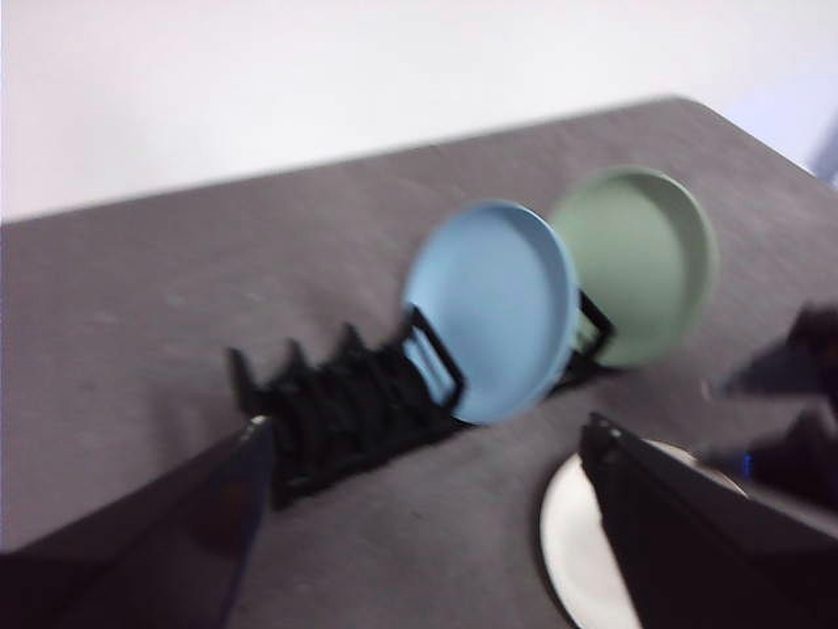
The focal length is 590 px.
- tool tip to the plate at pixel x=570, y=552 along axis (millimeters): 274
- the rack at pixel x=342, y=408 left/right of gripper: left
- Own-frame vertical TCP shift toward the plate at pixel x=570, y=552: down
- the plate at pixel x=570, y=552 horizontal side vs hand: right
- forward gripper travel left to the rack at pixel x=342, y=408 (millimeters): 369
